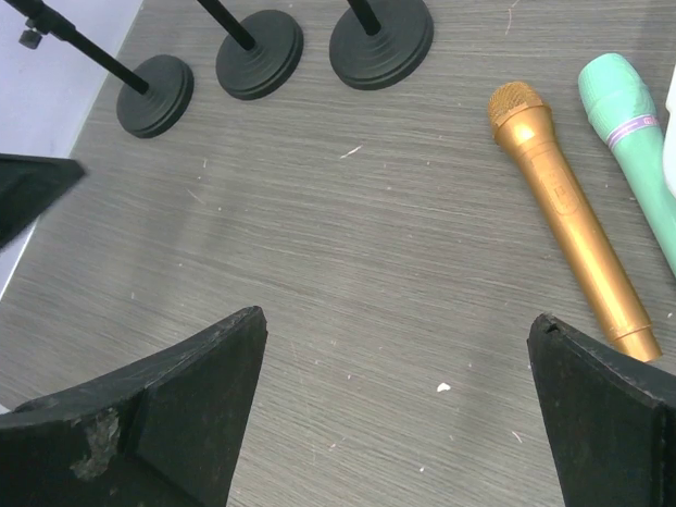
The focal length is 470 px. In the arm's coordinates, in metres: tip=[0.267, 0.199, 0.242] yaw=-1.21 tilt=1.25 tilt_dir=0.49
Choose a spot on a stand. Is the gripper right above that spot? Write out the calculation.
Stand: at (385, 29)
Going straight down, the gripper lands at: (508, 388)
Error right in the image ≈ -0.086 m
Error up in the image ≈ 0.345 m
Image right, in the arm's axes = (cos(yaw), sin(yaw)) = (cos(-1.21), sin(-1.21)) = (0.353, -0.936)
Image up, in the arm's axes = (-sin(yaw), cos(yaw)) = (0.936, 0.353)
Move = error right * image right + error up * image up = -0.086 * (0.353, -0.936) + 0.345 * (0.936, 0.353) = (0.293, 0.202) m
New position = tip + move = (0.267, 0.199) + (0.293, 0.202) = (0.560, 0.401) m
Distance to move = sqrt(0.293^2 + 0.202^2) = 0.356 m
Lined up (within 0.02 m)? 0.356 >= 0.02, so no
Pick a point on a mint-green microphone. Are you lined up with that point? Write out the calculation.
Mint-green microphone: at (618, 103)
Going straight down, the gripper lands at: (508, 388)
Error right in the image ≈ 0.103 m
Error up in the image ≈ 0.190 m
Image right, in the arm's axes = (cos(yaw), sin(yaw)) = (cos(-1.21), sin(-1.21)) = (0.353, -0.936)
Image up, in the arm's axes = (-sin(yaw), cos(yaw)) = (0.936, 0.353)
Move = error right * image right + error up * image up = 0.103 * (0.353, -0.936) + 0.190 * (0.936, 0.353) = (0.214, -0.029) m
New position = tip + move = (0.267, 0.199) + (0.214, -0.029) = (0.481, 0.170) m
Distance to move = sqrt(0.214^2 + (-0.029)^2) = 0.216 m
Lined up (within 0.02 m)? 0.216 >= 0.02, so no
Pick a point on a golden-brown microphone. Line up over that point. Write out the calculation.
Golden-brown microphone: at (516, 109)
Going straight down, the gripper lands at: (508, 388)
Error right in the image ≈ 0.032 m
Error up in the image ≈ 0.200 m
Image right, in the arm's axes = (cos(yaw), sin(yaw)) = (cos(-1.21), sin(-1.21)) = (0.353, -0.936)
Image up, in the arm's axes = (-sin(yaw), cos(yaw)) = (0.936, 0.353)
Move = error right * image right + error up * image up = 0.032 * (0.353, -0.936) + 0.200 * (0.936, 0.353) = (0.198, 0.041) m
New position = tip + move = (0.267, 0.199) + (0.198, 0.041) = (0.465, 0.240) m
Distance to move = sqrt(0.198^2 + 0.041^2) = 0.202 m
Lined up to begin with (within 0.02 m)? 0.202 >= 0.02, so no
